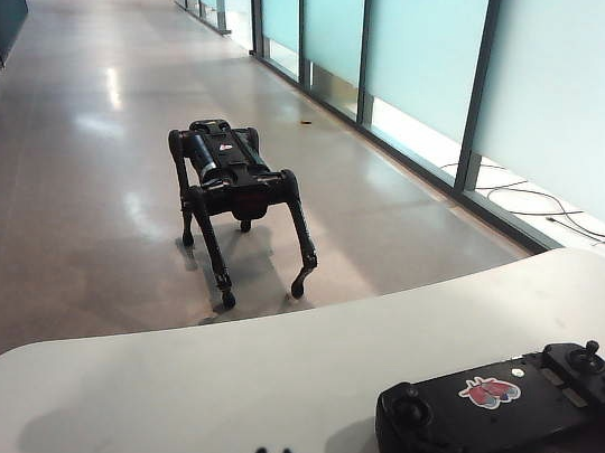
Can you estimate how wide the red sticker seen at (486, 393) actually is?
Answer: 3.8 cm.
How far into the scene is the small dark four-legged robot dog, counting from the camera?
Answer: 146.5 cm.
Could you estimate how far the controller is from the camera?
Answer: 38.9 cm.
